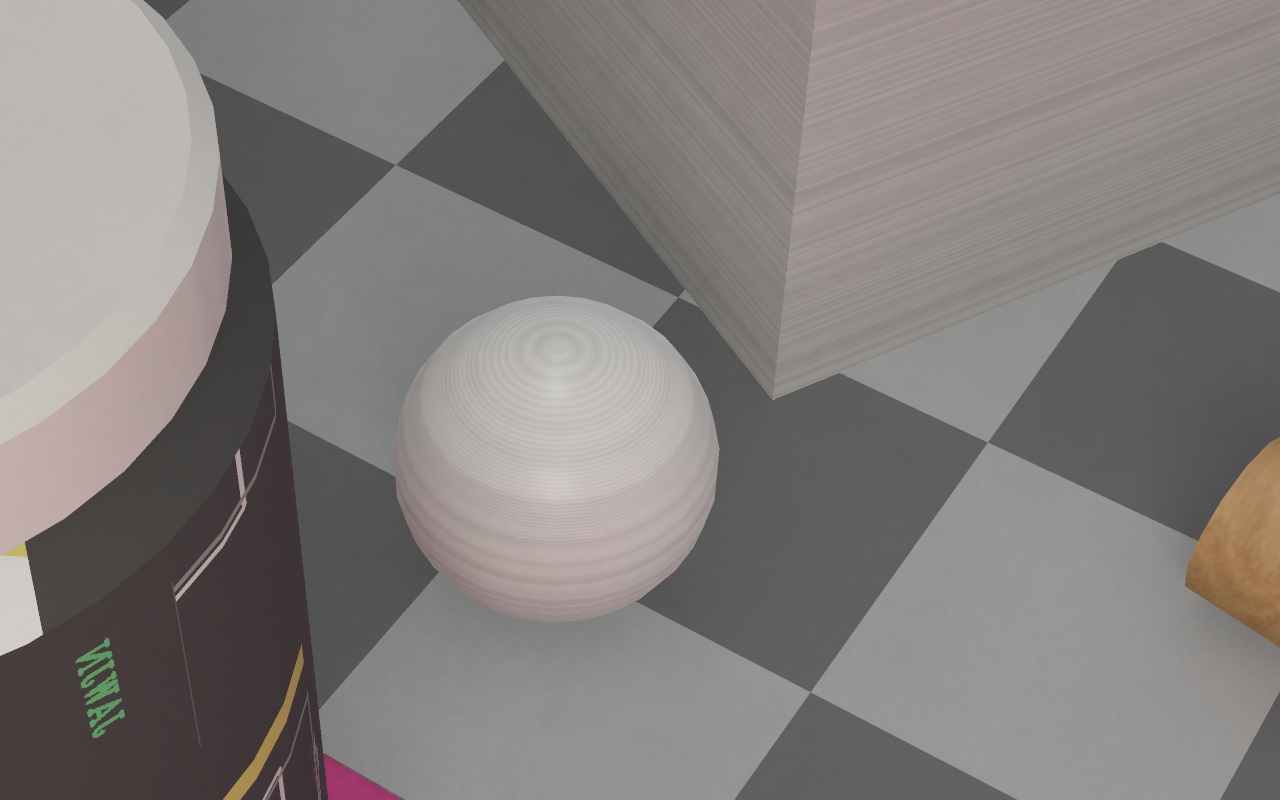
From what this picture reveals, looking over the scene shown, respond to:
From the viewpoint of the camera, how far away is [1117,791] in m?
0.32

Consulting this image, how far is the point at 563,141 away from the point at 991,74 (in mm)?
87

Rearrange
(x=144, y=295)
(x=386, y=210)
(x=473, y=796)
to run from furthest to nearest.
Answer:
(x=386, y=210)
(x=473, y=796)
(x=144, y=295)

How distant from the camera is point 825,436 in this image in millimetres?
361

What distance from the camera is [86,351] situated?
0.18 meters

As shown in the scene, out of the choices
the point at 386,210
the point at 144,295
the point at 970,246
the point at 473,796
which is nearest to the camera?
the point at 144,295

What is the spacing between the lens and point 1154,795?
322mm

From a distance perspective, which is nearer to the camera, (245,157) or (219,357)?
(219,357)

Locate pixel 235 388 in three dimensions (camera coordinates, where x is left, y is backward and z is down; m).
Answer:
(0.033, -0.201, -0.001)

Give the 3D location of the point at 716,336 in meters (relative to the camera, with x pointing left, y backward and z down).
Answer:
(-0.011, -0.373, -0.010)

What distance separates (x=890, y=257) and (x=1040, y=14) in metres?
0.04

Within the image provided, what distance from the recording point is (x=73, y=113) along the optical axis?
195mm

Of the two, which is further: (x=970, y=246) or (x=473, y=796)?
(x=970, y=246)

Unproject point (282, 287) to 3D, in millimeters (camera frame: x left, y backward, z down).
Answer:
(54, -377, -17)

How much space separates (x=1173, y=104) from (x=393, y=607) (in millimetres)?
136

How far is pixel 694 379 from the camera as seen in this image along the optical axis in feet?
1.06

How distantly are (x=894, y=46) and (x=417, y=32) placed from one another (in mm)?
119

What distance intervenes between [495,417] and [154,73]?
0.12m

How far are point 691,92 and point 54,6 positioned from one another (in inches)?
6.26

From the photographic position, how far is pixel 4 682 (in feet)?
0.61

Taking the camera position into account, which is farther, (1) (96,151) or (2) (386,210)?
(2) (386,210)

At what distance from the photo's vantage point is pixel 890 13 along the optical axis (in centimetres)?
31.9

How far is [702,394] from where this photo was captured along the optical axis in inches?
12.76
